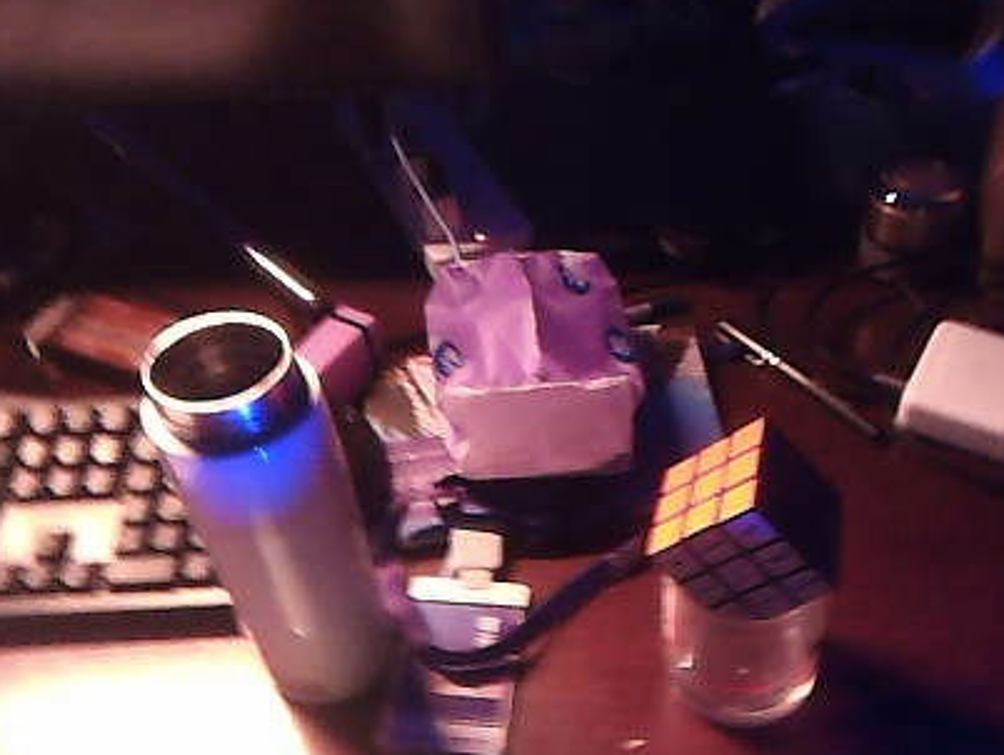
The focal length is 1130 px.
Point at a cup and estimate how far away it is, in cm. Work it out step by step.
Pixel: (743, 668)
Edges: (665, 647), (817, 664)
Size in the image = √((817 - 665)² + (664 - 647)²) = 153 px
Physical size ≈ 7.1 cm
Depth = focal length · physical size / size in the image = 1130 · 7.1 / 153 = 52.4 cm
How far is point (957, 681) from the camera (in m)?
0.567
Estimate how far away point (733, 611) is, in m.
0.488
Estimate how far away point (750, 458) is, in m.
0.468
